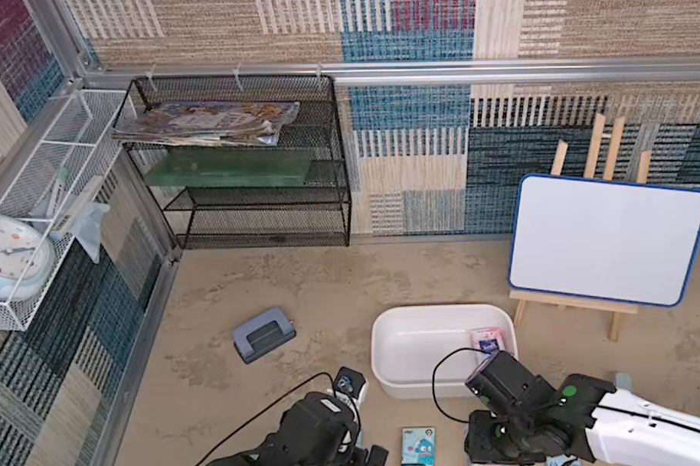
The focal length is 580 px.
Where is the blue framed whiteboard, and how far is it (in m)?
(568, 235), 0.954 m
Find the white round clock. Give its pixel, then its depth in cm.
(5, 256), 68.4 cm
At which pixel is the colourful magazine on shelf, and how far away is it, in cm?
(230, 122), 87.2 cm
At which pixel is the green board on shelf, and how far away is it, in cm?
(171, 166), 103.1 cm
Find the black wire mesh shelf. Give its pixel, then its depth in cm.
(234, 161), 109.3 cm
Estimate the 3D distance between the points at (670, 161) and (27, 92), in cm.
109.6
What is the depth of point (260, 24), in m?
0.91
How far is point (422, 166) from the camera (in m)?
1.13
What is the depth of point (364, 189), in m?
1.17
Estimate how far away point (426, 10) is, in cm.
89.4
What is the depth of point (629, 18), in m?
0.92
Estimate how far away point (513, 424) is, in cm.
69.1
